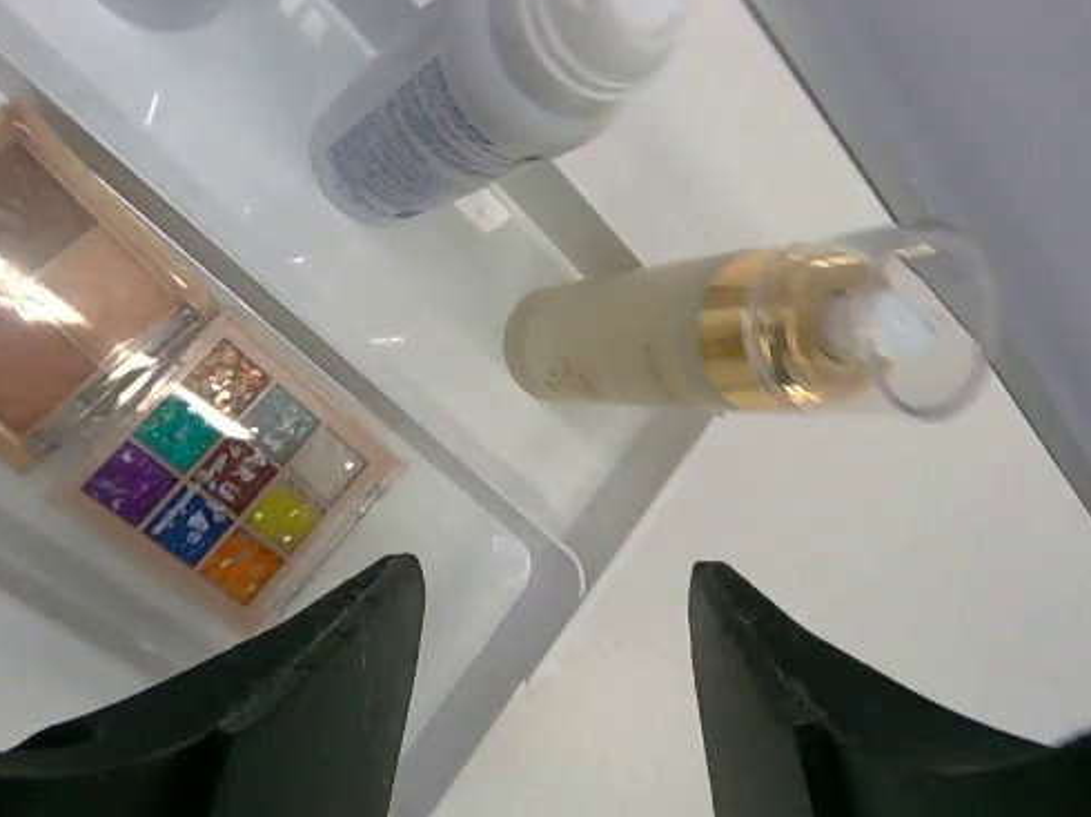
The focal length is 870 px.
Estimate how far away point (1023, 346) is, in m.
0.482
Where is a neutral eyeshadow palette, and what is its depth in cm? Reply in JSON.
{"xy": [18, 297], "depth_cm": 21.6}
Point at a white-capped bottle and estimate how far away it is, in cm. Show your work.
Location: (497, 74)
Edge pixels: (432, 0), (578, 146)
Size in pixels = sqrt((578 - 432)^2 + (146 - 0)^2) = 206 px
Actual size: about 4.3 cm
Depth = focal length * actual size / size in pixels = 870 * 4.3 / 206 = 18.2 cm
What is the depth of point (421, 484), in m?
0.297
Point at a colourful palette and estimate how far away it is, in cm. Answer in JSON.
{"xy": [221, 475], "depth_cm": 24.6}
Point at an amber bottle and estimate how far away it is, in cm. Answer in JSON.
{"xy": [742, 330], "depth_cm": 20.6}
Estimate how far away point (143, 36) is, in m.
0.245
